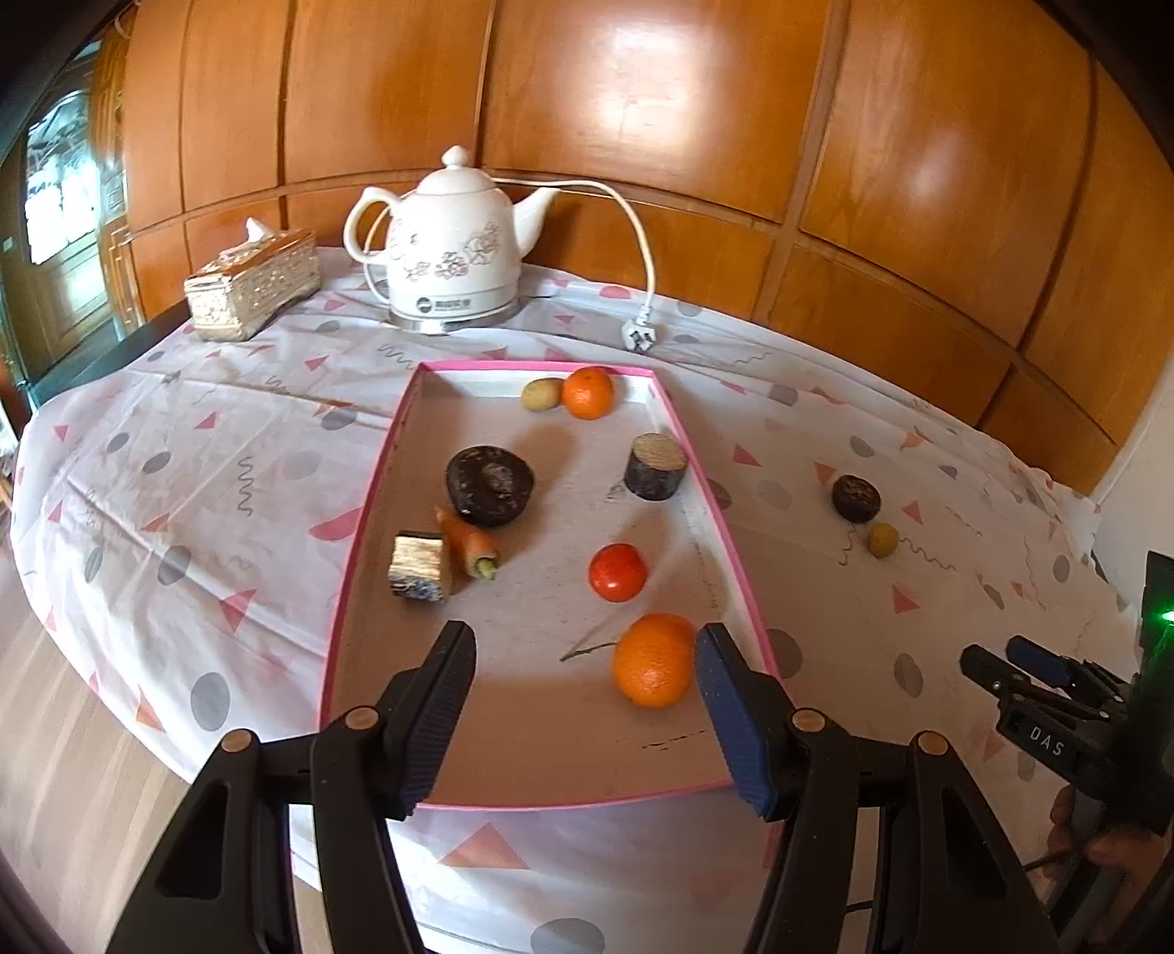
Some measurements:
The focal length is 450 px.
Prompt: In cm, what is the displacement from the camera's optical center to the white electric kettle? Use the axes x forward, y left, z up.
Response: 36.4, 11.9, 26.0

